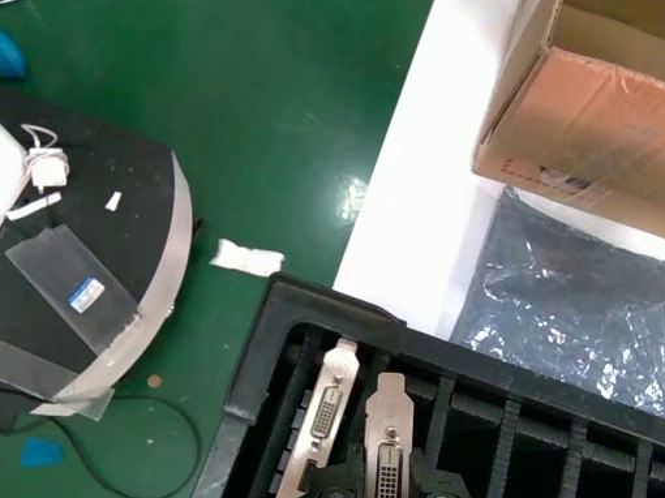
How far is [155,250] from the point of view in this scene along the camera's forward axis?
0.876m

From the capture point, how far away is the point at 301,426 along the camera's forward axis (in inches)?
9.83

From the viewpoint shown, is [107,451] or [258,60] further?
[258,60]

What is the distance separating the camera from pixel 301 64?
4.396ft

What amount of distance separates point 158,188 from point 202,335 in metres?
0.339

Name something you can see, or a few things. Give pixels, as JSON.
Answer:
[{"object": "graphics card", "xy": [387, 459]}]

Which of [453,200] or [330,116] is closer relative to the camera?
[453,200]

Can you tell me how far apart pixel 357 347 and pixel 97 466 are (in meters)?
0.932

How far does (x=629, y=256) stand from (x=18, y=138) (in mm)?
923

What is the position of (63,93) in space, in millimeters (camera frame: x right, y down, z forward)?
(-644, -373, 1266)

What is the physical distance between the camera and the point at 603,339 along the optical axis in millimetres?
390

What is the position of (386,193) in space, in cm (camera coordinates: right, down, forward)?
(4.9, -4.9, 45.8)

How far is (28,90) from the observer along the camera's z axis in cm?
126.3

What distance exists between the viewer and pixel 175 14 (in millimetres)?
1366

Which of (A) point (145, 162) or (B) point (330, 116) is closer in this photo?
(A) point (145, 162)

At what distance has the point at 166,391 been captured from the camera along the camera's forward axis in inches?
40.96

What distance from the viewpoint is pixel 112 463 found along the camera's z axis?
3.237ft

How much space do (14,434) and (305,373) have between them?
3.199 ft
